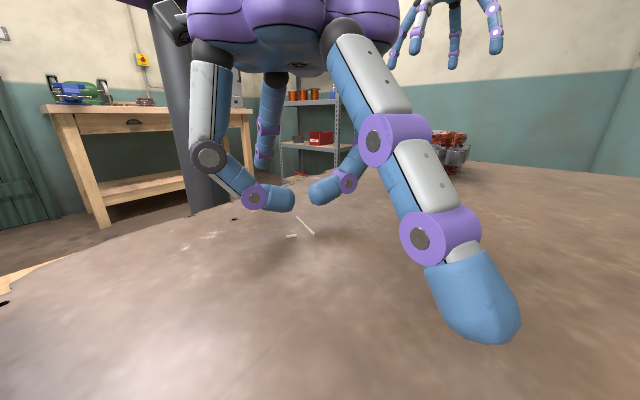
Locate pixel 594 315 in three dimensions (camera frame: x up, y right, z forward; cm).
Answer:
(-5.8, 13.9, 11.5)

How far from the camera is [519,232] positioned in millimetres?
197

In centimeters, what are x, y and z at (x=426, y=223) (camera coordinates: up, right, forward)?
(-0.8, 3.6, 7.7)

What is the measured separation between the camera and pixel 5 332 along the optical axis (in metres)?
0.11

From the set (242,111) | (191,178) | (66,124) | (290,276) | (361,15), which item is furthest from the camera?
(242,111)

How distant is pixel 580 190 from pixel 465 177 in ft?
0.43

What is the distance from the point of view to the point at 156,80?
2.28 meters

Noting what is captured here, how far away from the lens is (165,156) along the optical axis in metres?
2.48

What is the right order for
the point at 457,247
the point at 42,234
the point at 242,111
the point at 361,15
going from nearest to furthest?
the point at 457,247 < the point at 361,15 < the point at 42,234 < the point at 242,111

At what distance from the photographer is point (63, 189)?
194.3 cm

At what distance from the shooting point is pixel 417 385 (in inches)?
3.38

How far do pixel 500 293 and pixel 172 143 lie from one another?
3025 millimetres

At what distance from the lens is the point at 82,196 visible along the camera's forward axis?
1966 millimetres

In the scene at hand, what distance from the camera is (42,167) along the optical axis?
182.8 cm

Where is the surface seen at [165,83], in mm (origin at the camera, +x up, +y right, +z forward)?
(356, -472, 698)

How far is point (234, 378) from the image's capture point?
3.47 inches

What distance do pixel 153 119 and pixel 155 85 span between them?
2.286ft

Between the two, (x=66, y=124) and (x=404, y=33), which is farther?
(x=66, y=124)

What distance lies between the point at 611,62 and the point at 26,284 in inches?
89.26

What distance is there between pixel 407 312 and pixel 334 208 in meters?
0.14

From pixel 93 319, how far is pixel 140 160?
282.3 centimetres

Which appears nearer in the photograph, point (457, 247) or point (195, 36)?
point (457, 247)

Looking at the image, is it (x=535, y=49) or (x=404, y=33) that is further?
(x=535, y=49)
